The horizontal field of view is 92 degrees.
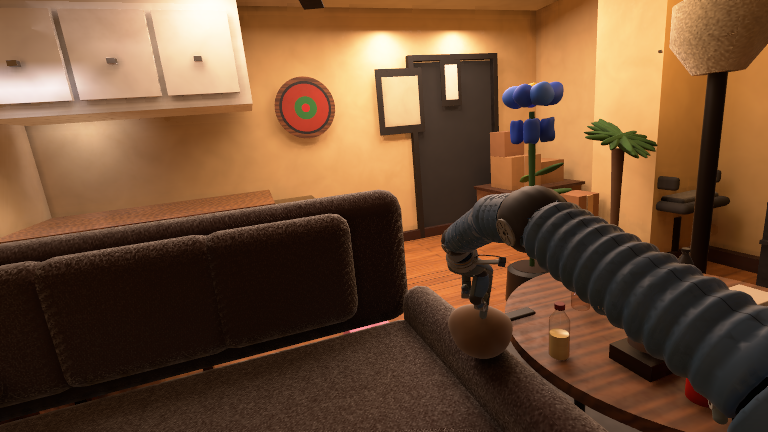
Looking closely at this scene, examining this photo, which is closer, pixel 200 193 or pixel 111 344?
pixel 111 344

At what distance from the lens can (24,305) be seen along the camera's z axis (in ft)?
4.348

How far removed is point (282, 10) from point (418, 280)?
3333 mm

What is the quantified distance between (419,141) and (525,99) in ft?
8.129

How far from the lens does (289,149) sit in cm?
446.8

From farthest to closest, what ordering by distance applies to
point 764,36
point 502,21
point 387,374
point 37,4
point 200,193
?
point 502,21 > point 200,193 > point 37,4 > point 764,36 > point 387,374

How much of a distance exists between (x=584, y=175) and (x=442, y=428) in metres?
4.654

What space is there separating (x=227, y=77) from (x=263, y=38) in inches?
49.29

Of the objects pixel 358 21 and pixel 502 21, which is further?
pixel 502 21

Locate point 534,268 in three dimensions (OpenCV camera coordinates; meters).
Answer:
(1.191, 0.416, 2.948)

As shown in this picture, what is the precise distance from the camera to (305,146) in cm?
452.4

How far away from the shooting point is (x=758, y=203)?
3.249 metres

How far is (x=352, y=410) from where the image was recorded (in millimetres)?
1263

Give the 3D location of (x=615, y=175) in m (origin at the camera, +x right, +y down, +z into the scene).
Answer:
(2.016, -0.353, 3.242)

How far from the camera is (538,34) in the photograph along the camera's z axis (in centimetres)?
527.3

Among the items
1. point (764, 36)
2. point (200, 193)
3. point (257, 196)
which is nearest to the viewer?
point (764, 36)

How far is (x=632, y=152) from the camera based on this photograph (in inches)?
117.33

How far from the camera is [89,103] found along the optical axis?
293.8 cm

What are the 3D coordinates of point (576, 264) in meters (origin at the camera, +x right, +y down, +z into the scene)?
(0.237, 0.060, 0.459)

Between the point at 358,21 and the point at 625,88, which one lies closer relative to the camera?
the point at 625,88

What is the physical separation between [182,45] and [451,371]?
3.193 m

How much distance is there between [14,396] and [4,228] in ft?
8.340

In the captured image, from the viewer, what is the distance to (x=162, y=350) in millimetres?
1508
